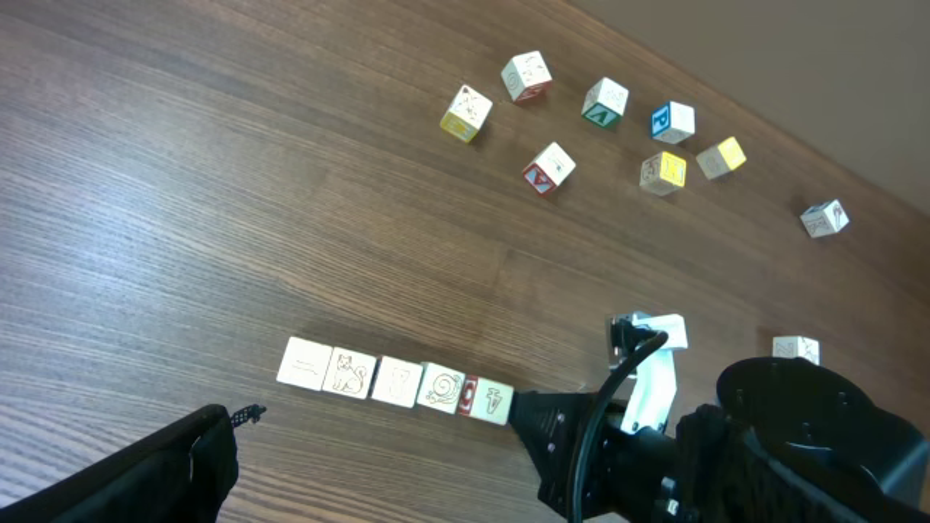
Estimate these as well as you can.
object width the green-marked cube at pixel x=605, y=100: 38 millimeters.
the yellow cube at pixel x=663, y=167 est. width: 42 millimeters.
